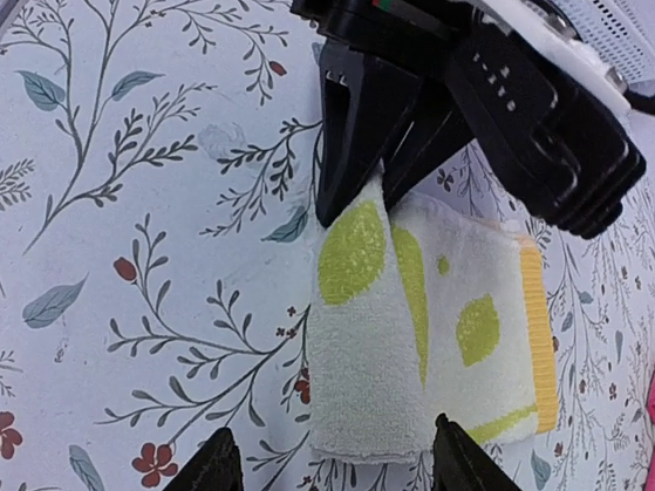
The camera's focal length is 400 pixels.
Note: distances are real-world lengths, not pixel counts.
Question: Please give distance of the point at 304,150 from the point at 402,432.
Answer: About 138 mm.

Question: What depth does the camera see the point at 59,166 at?
Answer: About 141 mm.

Question: How far is it from the point at 200,311 over to the point at 509,454?
Answer: About 196 mm.

Question: Let me know the depth of the point at 200,311.
Answer: About 155 mm.

Question: Less than 200 mm from the camera: is that where the point at 402,432 is? True or false?
Answer: True.

Question: For this image, determine the depth of the point at 304,150.
Answer: About 197 mm.

